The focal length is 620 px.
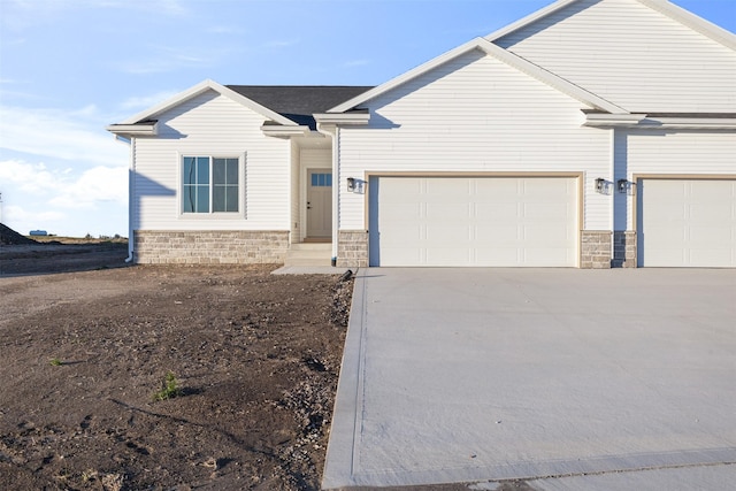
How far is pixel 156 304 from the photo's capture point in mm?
9797

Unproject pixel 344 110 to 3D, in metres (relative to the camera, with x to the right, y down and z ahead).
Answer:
(-0.54, -3.08, 14.16)

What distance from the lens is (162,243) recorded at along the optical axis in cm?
1672

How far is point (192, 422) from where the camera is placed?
4660mm

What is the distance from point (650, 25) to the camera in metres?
15.8

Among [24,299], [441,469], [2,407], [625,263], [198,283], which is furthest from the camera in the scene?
[625,263]

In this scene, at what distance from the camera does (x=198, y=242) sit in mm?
16734

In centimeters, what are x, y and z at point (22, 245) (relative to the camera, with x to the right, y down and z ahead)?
(-1571, 0, 2814)

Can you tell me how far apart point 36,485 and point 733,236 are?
15.5 metres

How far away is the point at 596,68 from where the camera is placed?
15.9 meters

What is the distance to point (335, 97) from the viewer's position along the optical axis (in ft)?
64.6

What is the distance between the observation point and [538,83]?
568 inches

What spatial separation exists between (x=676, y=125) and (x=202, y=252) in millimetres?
12321

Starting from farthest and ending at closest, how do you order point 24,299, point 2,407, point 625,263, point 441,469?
point 625,263
point 24,299
point 2,407
point 441,469

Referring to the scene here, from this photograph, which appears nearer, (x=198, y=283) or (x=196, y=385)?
(x=196, y=385)

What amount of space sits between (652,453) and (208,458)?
2887mm

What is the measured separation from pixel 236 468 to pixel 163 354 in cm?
302

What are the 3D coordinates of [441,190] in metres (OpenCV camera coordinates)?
(1.71, -1.29, 14.48)

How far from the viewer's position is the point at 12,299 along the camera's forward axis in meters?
10.6

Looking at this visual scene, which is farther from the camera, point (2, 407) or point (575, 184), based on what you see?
point (575, 184)

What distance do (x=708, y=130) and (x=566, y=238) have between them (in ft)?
14.3

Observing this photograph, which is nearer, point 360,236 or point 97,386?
point 97,386

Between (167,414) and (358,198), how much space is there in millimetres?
10056
